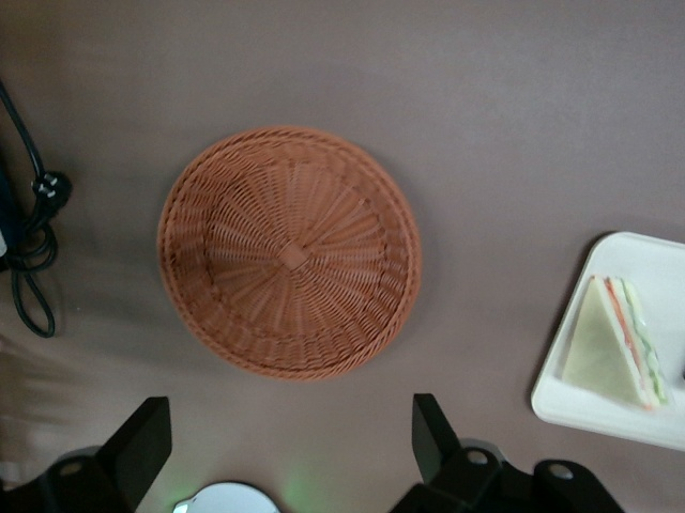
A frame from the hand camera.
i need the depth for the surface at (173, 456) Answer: I'd say 62.8 centimeters.
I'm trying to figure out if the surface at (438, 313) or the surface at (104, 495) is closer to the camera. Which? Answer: The surface at (104, 495), it seems.
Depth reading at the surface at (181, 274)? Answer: About 48.3 centimeters.
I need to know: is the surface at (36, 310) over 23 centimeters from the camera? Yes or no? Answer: Yes
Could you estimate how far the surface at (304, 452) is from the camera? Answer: 61.1 centimeters from the camera.
